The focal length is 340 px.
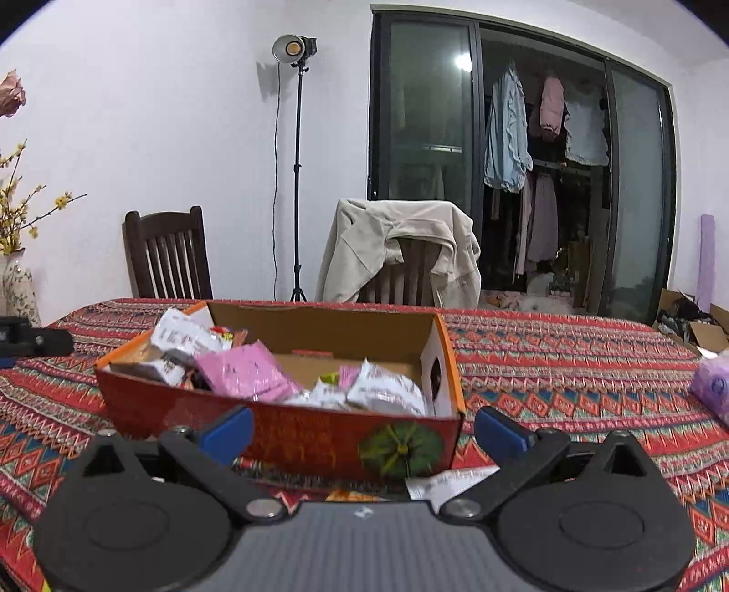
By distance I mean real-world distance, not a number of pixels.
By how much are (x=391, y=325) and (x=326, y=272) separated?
0.86 metres

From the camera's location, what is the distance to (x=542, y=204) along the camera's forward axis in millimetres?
2790

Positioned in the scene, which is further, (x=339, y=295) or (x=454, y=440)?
(x=339, y=295)

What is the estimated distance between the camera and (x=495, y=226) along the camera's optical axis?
2958 millimetres

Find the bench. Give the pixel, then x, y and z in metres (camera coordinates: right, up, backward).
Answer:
(570,378), at (0.270, -0.066, -0.386)

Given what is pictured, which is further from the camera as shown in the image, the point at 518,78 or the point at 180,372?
the point at 518,78

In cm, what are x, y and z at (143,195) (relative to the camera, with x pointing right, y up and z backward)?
(-67.5, 40.6, -80.6)

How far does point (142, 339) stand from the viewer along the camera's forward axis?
0.31 meters

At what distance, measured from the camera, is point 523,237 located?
281.1 cm

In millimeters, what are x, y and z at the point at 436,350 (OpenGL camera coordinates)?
(75, -23, -356)

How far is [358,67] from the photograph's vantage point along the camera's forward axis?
1.53m

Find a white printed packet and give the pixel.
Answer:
(182, 337)

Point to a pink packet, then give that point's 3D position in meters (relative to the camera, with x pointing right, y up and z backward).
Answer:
(246,371), at (-0.110, -0.040, -0.300)

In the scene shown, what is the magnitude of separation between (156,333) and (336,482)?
0.21 m

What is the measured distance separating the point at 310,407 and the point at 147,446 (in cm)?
14.1

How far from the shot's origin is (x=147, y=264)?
814 mm

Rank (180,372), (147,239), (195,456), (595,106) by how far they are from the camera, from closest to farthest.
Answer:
(195,456) < (180,372) < (147,239) < (595,106)

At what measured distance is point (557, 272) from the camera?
11.003ft

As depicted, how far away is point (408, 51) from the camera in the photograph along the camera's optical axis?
1.56 meters

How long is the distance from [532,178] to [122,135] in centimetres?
317.5
